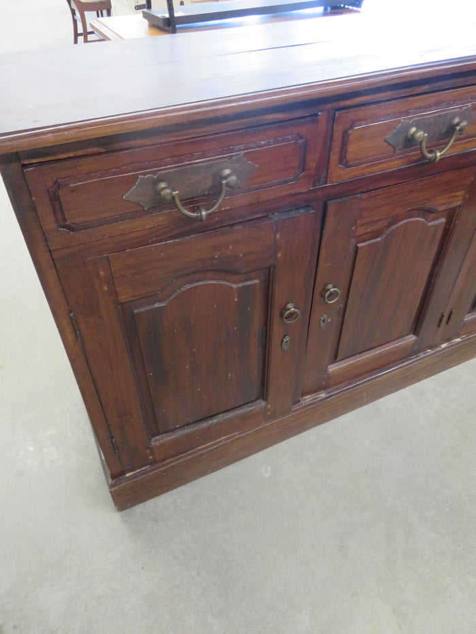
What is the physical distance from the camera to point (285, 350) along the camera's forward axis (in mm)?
983

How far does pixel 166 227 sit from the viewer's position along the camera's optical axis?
678mm

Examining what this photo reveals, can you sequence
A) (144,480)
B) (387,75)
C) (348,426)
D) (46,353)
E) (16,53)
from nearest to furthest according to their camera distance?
(387,75) < (16,53) < (144,480) < (348,426) < (46,353)

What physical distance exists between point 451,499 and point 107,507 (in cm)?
83

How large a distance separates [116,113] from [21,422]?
3.25 feet

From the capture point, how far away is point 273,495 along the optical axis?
1.09 metres

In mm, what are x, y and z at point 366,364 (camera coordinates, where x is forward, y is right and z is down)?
(1172, 335, 124)

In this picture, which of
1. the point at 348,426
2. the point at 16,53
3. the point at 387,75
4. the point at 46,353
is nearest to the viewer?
the point at 387,75

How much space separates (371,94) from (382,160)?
0.39ft

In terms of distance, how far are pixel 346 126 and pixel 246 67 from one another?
19cm

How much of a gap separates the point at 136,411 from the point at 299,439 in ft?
1.67

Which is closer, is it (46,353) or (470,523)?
(470,523)

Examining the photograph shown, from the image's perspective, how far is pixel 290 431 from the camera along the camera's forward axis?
119 centimetres

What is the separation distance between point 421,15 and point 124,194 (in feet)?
2.89

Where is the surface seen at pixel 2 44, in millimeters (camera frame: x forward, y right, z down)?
(4375, -2298, -2660)

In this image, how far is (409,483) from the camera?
1.11 meters

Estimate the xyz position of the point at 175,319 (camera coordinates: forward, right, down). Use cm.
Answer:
(80, -11, 0)

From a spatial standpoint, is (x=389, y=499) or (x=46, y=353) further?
(x=46, y=353)

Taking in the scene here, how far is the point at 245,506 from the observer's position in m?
1.07

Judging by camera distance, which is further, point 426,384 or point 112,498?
point 426,384

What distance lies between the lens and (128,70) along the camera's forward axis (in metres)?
0.74

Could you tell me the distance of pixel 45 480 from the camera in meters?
1.12

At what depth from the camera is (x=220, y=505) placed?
1072 millimetres
